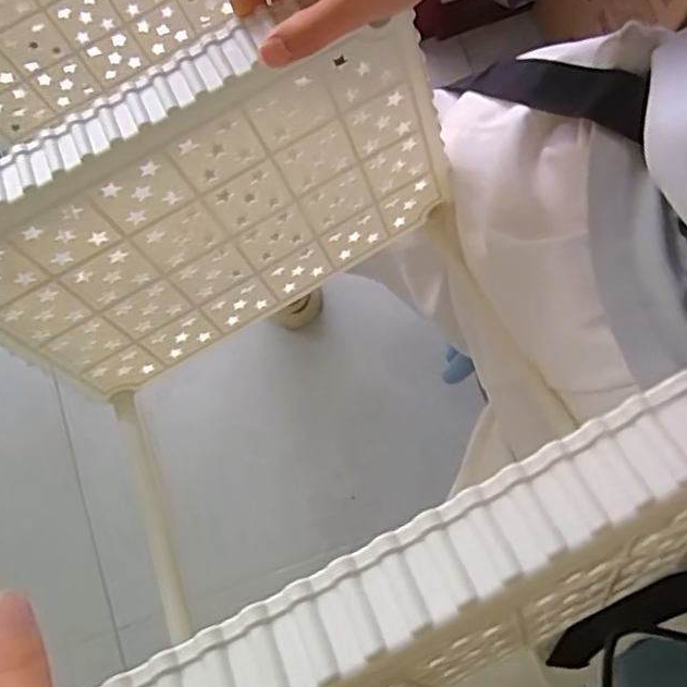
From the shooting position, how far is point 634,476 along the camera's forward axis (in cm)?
22.2

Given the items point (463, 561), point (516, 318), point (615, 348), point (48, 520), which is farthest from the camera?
point (48, 520)

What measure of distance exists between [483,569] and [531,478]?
0.103 ft

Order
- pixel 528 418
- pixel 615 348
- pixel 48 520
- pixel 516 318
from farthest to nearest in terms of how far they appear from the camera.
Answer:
pixel 48 520, pixel 528 418, pixel 516 318, pixel 615 348

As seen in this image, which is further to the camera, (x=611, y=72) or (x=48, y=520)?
(x=48, y=520)

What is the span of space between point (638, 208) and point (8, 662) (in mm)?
314

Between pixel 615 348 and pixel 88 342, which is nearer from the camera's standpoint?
pixel 615 348

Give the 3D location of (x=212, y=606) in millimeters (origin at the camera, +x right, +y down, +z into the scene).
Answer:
(-184, 367, 1075)

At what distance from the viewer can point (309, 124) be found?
367 millimetres

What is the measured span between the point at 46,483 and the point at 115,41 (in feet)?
2.33

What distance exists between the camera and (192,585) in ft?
3.53

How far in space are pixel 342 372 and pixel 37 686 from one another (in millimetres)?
919

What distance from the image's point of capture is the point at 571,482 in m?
0.23

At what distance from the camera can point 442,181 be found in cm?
45.6

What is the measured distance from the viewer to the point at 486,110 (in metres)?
0.44

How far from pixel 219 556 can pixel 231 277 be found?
75.4 cm

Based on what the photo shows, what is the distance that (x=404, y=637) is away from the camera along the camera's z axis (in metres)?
0.22

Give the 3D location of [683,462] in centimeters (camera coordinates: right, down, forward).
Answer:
(10.4, 3.5, 22.0)

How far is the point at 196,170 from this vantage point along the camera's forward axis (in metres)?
0.36

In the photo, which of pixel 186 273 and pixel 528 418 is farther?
pixel 528 418

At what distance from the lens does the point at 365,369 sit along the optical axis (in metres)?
1.15

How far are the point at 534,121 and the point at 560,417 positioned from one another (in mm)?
174

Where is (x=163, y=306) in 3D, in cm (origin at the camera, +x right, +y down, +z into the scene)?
(-10.8, -2.5, 43.4)
